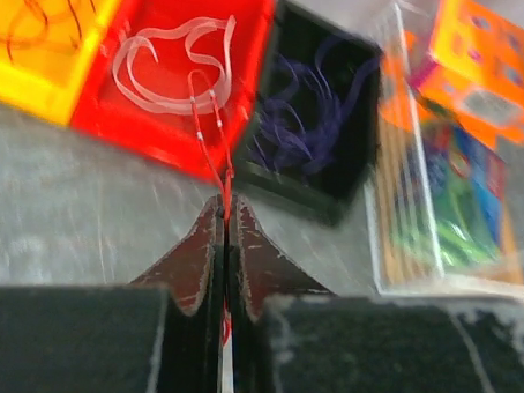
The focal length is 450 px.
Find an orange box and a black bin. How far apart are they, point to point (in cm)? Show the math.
Orange box: at (506, 83), depth ≈ 40.0 cm
Black bin: at (285, 173), depth ≈ 39.8 cm
Gap in the image plane ≈ 21.3 cm
Depth gap = 40.0 − 39.8 = 0.2 cm
Total distance = √(gap in the image plane² + depth gap²) = √(21.3² + 0.2²) = 21.3 cm
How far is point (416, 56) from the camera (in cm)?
42.2
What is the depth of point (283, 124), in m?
0.412
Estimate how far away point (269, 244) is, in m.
0.103
